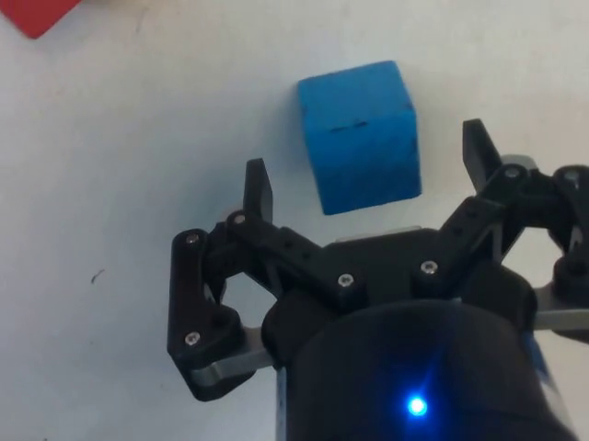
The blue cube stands 52 mm high.
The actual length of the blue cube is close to 68 mm.
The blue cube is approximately 48 mm in width.
